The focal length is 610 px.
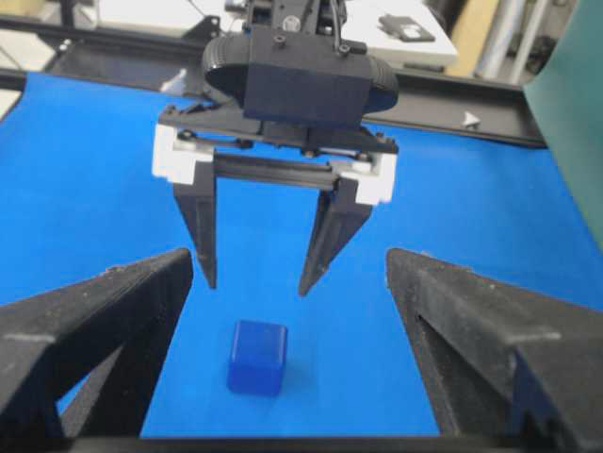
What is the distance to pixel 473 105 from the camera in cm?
88.5

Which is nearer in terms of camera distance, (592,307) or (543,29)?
(592,307)

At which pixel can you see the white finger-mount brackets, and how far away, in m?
(180,156), 0.312 m

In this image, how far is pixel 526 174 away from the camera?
29.49 inches

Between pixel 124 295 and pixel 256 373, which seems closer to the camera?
pixel 124 295

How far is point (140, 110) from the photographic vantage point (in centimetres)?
73.0

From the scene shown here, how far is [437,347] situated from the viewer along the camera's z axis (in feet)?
0.423

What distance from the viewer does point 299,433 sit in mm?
442

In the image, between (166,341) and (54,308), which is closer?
(54,308)

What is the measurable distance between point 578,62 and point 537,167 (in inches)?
6.05

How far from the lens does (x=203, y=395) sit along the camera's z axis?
17.75 inches

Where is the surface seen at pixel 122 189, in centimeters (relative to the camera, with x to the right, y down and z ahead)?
(-17.5, -4.6, 61.5)

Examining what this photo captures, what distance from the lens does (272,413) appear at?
0.451 metres

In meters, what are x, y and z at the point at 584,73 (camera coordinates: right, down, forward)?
(0.360, -0.204, 0.768)

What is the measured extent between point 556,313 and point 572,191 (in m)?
0.698

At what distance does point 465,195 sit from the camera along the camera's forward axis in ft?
2.288

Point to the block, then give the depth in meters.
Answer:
(256, 357), 0.434 meters

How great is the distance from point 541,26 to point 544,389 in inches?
119.78

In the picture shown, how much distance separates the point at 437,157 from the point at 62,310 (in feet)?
2.251
